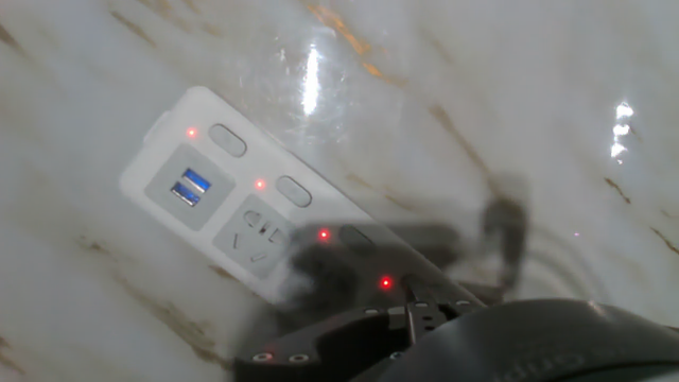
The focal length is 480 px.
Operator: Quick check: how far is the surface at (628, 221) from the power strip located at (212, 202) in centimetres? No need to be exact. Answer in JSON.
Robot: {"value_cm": 25}
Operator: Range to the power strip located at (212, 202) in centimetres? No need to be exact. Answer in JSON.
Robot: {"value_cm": 25}
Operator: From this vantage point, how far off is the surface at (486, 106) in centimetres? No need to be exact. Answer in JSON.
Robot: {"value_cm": 28}
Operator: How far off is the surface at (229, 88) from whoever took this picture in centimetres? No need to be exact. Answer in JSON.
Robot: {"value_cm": 27}
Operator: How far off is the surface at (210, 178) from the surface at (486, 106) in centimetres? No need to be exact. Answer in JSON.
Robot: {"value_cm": 16}
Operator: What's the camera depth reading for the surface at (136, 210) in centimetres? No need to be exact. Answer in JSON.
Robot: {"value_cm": 27}
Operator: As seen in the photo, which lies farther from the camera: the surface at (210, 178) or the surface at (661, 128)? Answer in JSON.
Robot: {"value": "surface at (661, 128)"}
